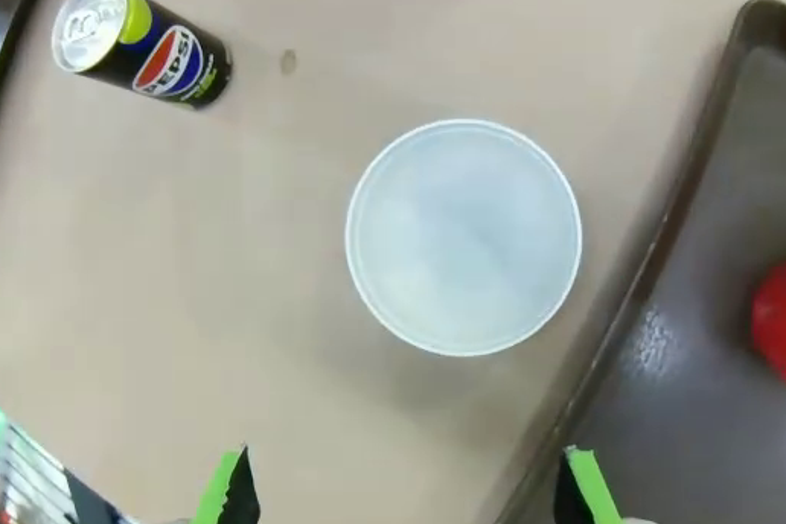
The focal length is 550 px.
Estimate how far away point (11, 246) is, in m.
0.381
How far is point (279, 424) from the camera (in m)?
0.342
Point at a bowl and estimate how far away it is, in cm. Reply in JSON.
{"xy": [465, 233], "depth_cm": 29.9}
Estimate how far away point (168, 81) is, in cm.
26.9
